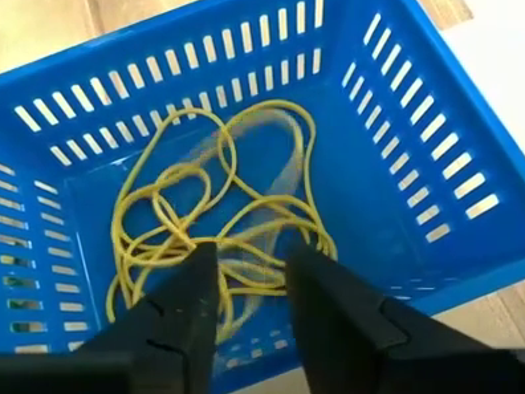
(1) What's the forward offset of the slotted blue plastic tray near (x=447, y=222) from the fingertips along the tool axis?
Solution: 0.033 m
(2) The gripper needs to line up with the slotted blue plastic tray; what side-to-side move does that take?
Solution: 0.065 m to the right
